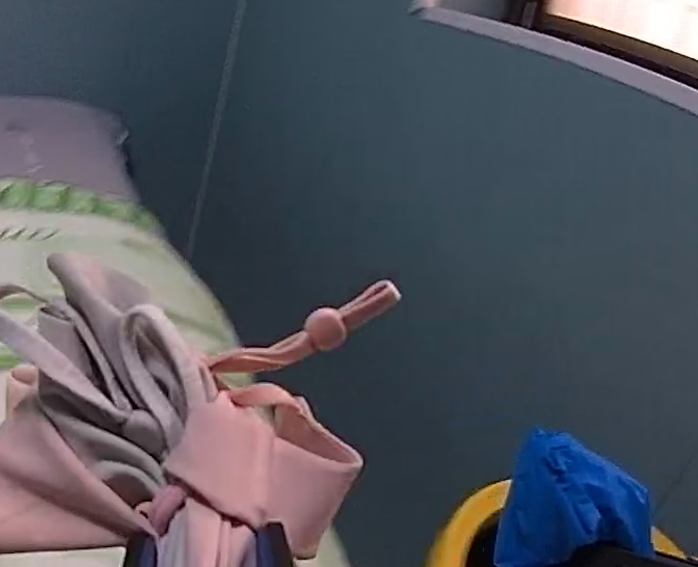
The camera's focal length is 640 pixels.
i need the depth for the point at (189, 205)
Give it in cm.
Depth: 178.6 centimeters.

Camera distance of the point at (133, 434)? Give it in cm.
Around 11.0 centimeters.

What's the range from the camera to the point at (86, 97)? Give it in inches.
Roughly 59.4 inches.

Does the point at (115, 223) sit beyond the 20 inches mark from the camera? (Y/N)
Y.

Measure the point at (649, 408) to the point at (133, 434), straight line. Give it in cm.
Straight line: 58.8 centimeters.

